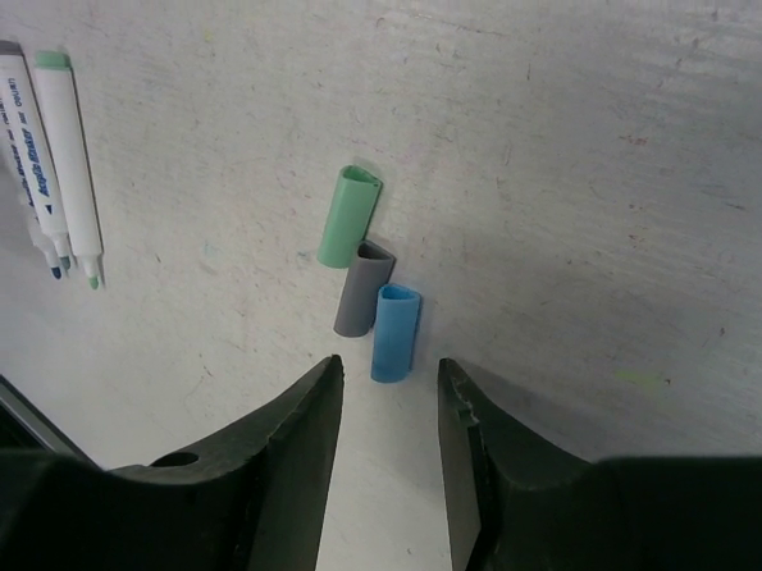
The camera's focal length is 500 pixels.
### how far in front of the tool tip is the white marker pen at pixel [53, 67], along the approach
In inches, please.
around 5 in

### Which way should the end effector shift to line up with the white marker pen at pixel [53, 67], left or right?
left

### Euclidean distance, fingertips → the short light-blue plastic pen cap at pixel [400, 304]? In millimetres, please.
around 20 mm

